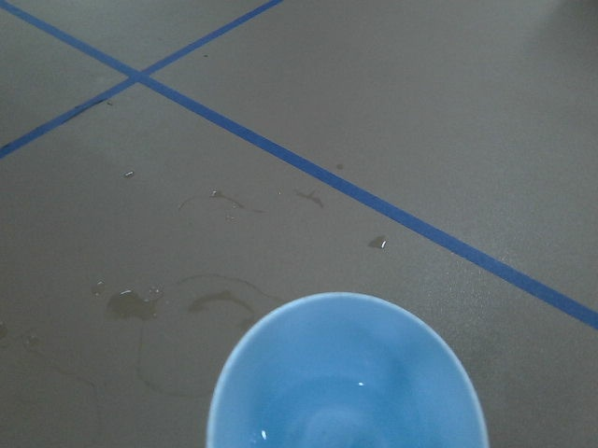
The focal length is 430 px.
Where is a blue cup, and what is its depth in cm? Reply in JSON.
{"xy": [339, 369], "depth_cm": 15.9}
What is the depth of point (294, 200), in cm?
27.2
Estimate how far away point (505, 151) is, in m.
0.303
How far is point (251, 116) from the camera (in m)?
0.324
